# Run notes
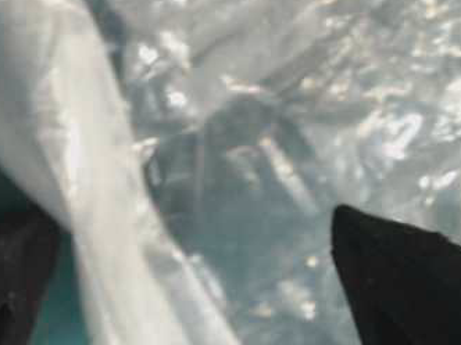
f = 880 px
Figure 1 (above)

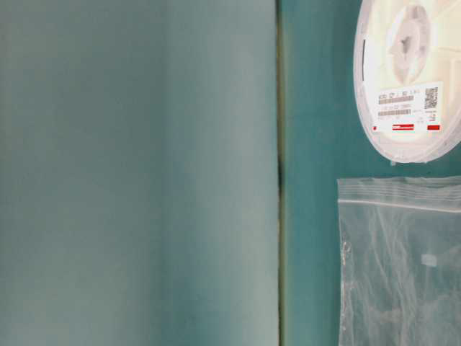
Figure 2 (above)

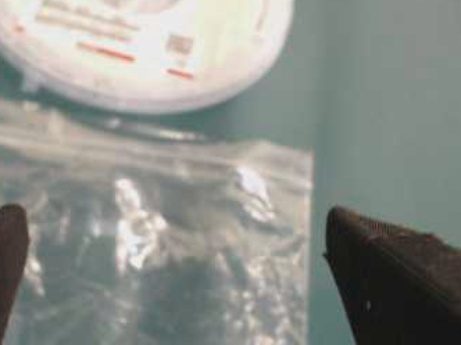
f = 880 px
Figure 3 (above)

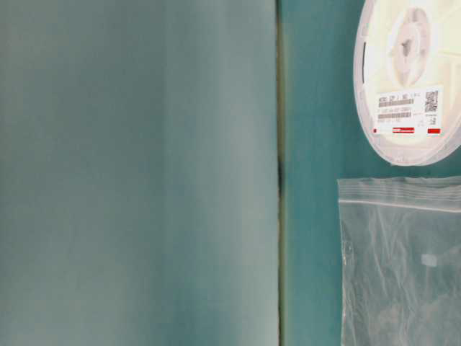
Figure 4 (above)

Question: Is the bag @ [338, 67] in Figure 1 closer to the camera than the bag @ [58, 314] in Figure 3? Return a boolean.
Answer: True

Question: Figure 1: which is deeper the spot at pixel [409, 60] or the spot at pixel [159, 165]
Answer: The spot at pixel [409, 60].

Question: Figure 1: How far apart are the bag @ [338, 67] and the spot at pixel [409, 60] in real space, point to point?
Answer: 23 mm.

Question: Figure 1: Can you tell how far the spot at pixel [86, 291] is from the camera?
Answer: 162 mm.

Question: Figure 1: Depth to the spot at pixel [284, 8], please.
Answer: 187 mm.

